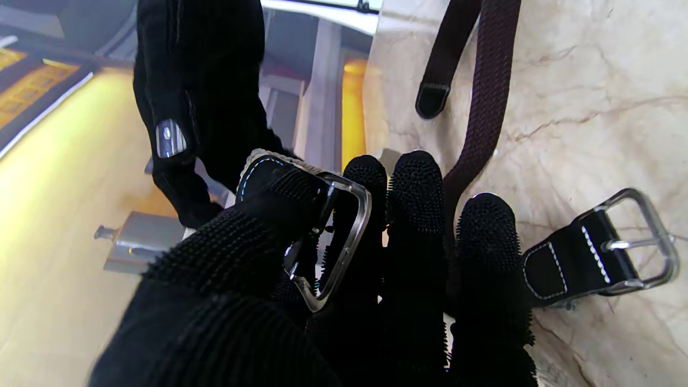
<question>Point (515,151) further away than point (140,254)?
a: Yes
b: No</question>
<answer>b</answer>
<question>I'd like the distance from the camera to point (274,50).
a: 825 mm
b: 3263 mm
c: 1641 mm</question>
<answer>a</answer>
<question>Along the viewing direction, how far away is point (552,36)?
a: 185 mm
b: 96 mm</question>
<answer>a</answer>
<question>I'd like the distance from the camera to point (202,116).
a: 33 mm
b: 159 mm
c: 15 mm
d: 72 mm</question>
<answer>b</answer>
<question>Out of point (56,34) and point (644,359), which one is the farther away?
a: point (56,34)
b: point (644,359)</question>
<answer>a</answer>
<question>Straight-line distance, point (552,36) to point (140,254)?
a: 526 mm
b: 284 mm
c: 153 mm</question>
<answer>a</answer>
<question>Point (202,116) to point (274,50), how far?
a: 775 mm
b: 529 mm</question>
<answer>a</answer>
